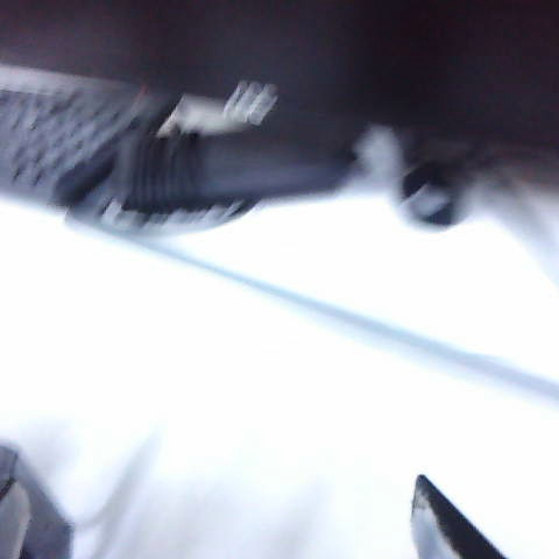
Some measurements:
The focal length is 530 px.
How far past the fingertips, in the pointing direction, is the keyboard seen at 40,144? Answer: Approx. 30.7 centimeters.
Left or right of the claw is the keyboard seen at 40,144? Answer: Confirmed: left.
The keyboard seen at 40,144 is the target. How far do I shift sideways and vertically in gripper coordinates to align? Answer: Shift 15.9 centimeters to the left and 3.6 centimeters down.
